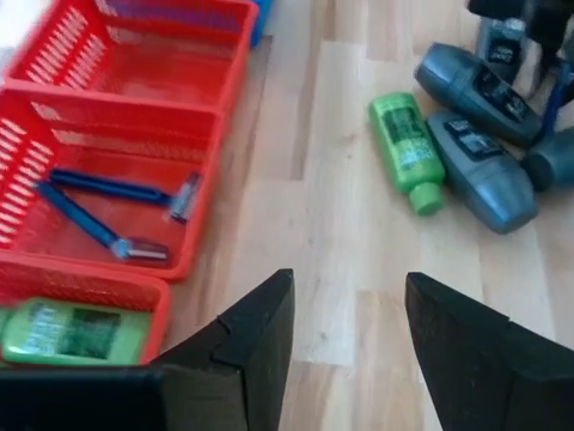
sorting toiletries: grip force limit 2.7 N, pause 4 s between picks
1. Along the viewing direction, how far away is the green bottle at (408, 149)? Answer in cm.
Roughly 27.4 centimeters from the viewpoint.
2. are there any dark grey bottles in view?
yes, on the right
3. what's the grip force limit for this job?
2.7 N
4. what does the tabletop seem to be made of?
wood
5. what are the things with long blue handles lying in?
a red basket
